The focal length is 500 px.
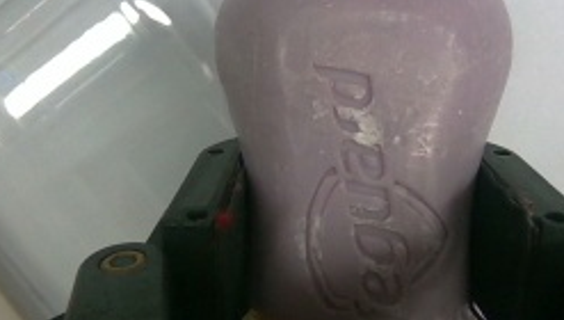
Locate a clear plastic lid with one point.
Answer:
(53, 129)

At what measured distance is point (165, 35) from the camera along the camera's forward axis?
0.479 feet

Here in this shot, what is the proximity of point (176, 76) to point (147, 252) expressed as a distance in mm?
84

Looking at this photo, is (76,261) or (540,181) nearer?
(540,181)

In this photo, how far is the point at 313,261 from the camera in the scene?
80mm

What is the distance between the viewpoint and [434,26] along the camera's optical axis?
77mm

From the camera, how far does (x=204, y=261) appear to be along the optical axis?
73 millimetres

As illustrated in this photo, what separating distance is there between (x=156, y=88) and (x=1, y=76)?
0.149 feet

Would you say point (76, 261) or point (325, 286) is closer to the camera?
point (325, 286)

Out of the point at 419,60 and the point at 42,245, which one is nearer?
the point at 419,60

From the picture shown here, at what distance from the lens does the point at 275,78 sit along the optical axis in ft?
0.260

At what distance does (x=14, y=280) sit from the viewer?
154mm

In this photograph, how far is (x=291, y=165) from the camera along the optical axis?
8.0 cm

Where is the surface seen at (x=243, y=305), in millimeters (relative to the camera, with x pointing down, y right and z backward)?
(25, -6, -84)

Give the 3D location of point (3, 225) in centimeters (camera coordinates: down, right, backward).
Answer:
(2.0, -8.4, -15.3)

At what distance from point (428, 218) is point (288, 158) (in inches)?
0.96

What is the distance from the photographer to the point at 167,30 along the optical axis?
5.74 inches

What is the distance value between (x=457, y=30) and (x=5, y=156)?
0.438 feet
